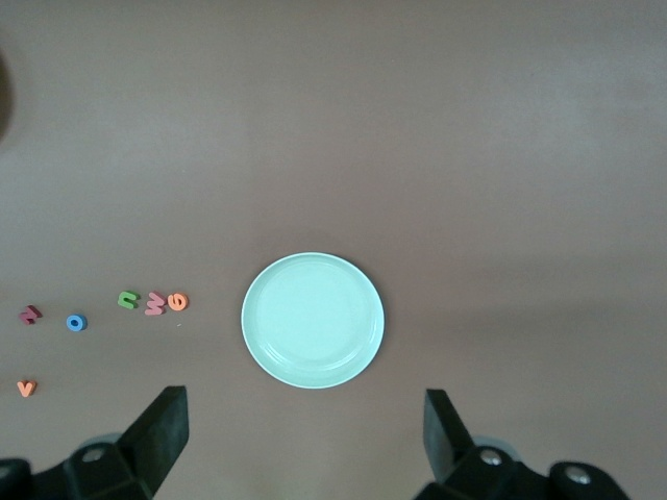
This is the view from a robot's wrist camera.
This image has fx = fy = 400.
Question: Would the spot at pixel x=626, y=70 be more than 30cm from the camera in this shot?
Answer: Yes

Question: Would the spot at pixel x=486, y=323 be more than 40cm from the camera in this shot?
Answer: Yes

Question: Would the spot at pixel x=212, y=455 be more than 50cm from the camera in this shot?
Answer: Yes

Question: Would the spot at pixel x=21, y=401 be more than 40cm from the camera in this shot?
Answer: Yes

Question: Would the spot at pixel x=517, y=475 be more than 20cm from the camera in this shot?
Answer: No

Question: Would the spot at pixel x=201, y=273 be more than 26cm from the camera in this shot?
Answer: Yes

